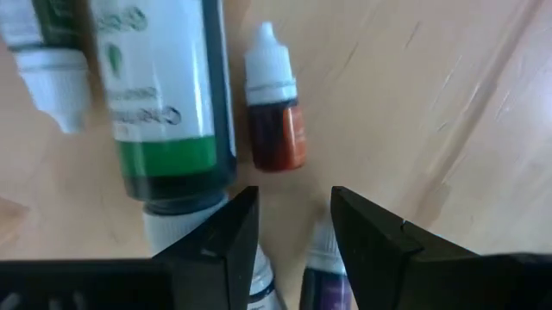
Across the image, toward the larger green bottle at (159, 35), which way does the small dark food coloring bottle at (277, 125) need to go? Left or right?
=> left
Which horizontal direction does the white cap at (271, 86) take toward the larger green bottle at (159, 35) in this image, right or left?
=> left
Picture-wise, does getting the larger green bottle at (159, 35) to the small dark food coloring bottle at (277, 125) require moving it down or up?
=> down
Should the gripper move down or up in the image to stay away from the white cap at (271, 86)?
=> down
